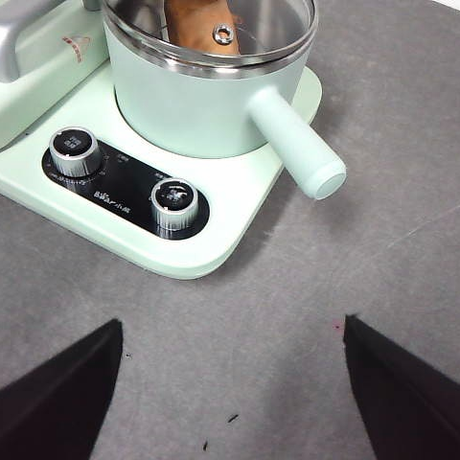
In this photo, which edge of the lid @ column 204, row 33 faces toward the chrome handle @ column 5, row 24: left or right? -> Left
Taking the top-left corner as the origin, which would have the minimum y pixel coordinate, the mint-green small steamer @ column 200, row 104 or the lid @ column 204, row 33? -> The lid
Approaching the lid @ column 204, row 33 to sweep it apart from the chrome handle @ column 5, row 24: come at it from the left or right, in camera terms? -> Left
